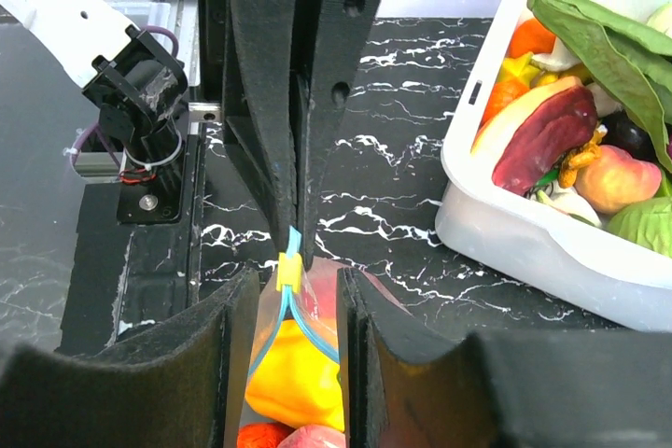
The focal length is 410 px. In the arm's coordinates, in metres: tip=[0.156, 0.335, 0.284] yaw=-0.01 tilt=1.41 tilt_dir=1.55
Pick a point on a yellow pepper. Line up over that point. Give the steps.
Yellow pepper: at (294, 394)
Going straight down, the gripper lands at: (292, 352)
Error right in the picture ~ 0.002 m
Error up in the picture ~ -0.024 m
Picture right, in the arm's axes = (cos(yaw), sin(yaw)) = (cos(-0.01), sin(-0.01)) = (1.000, -0.010)
Picture up, in the arm's axes = (-sin(yaw), cos(yaw)) = (0.010, 1.000)
Move = error right * picture right + error up * picture up = 0.002 * (1.000, -0.010) + (-0.024) * (0.010, 1.000) = (0.002, -0.024) m
Goal = tip + move = (0.156, 0.335) + (0.002, -0.024) = (0.158, 0.311) m
Length of the move = sqrt(0.002**2 + (-0.024)**2) = 0.024 m
Lined up to begin with (within 0.02 m)? 0.024 >= 0.02, so no
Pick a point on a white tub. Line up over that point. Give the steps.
White tub: at (594, 270)
Going straight down, the gripper lands at: (292, 352)
Error right in the picture ~ 0.245 m
Error up in the picture ~ 0.070 m
Picture right, in the arm's axes = (cos(yaw), sin(yaw)) = (cos(-0.01), sin(-0.01)) = (1.000, -0.010)
Picture up, in the arm's axes = (-sin(yaw), cos(yaw)) = (0.010, 1.000)
Move = error right * picture right + error up * picture up = 0.245 * (1.000, -0.010) + 0.070 * (0.010, 1.000) = (0.246, 0.068) m
Goal = tip + move = (0.156, 0.335) + (0.246, 0.068) = (0.402, 0.403) m
Length of the move = sqrt(0.246**2 + 0.068**2) = 0.255 m
Lined up to begin with (within 0.02 m)? 0.255 >= 0.02, so no
